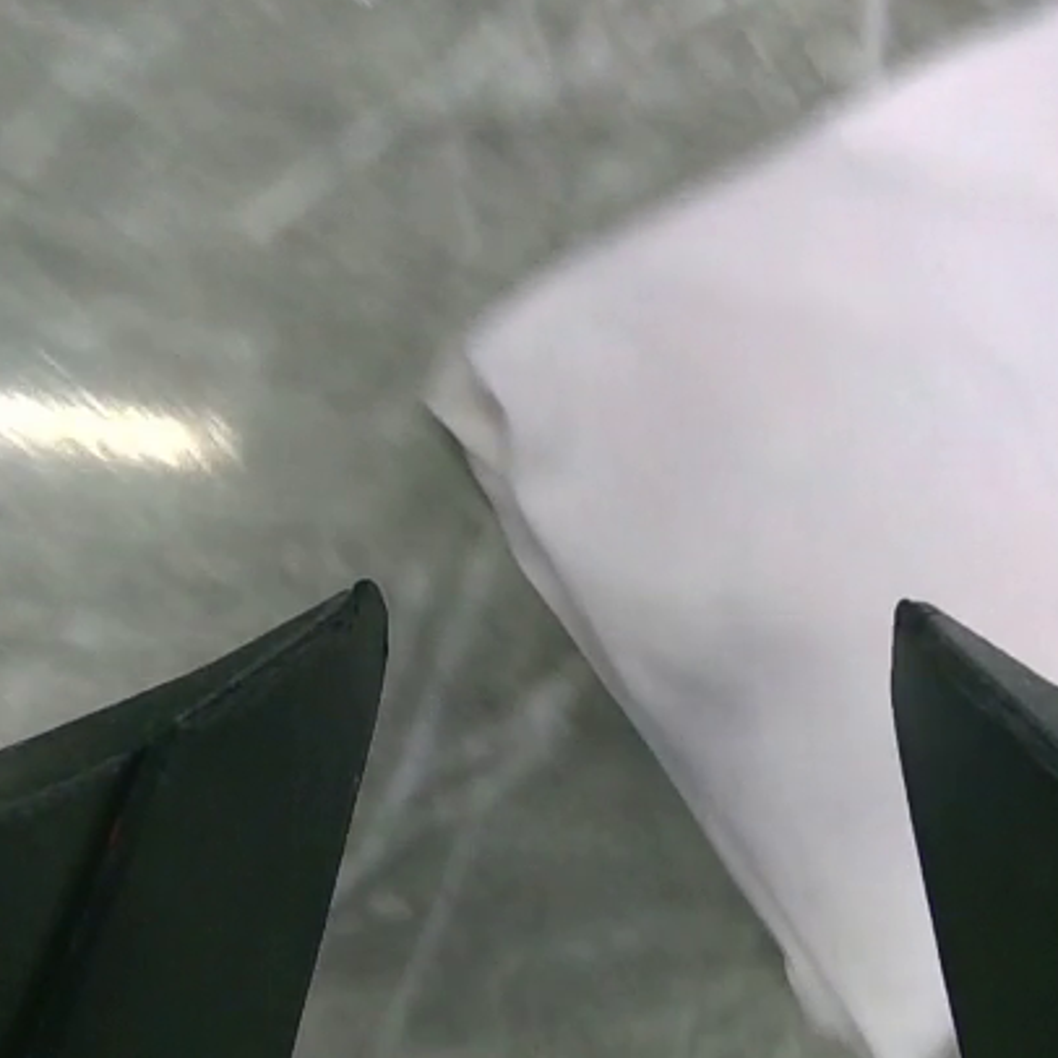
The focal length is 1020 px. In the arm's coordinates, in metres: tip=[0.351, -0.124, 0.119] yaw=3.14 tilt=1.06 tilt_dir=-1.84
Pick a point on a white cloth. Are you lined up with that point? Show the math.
White cloth: at (1025, 353)
Spot straight below the gripper: (472, 615)
Gap right in the picture ≈ 0.149 m
Gap up in the picture ≈ 0.075 m
Picture right, in the arm's axes = (cos(yaw), sin(yaw)) = (cos(3.14), sin(3.14)) = (-1.000, 0.002)
Picture up, in the arm's axes = (-sin(yaw), cos(yaw)) = (-0.002, -1.000)
Move = gap right × picture right + gap up × picture up = 0.149 × (-1.000, 0.002) + 0.075 × (-0.002, -1.000) = (-0.149, -0.075) m
Target = tip + move = (0.351, -0.124) + (-0.149, -0.075) = (0.202, -0.199) m
Length of the move = √((-0.149)² + (-0.075)²) = 0.167 m
Lined up (within 0.02 m)? 0.167 ≥ 0.02, so no
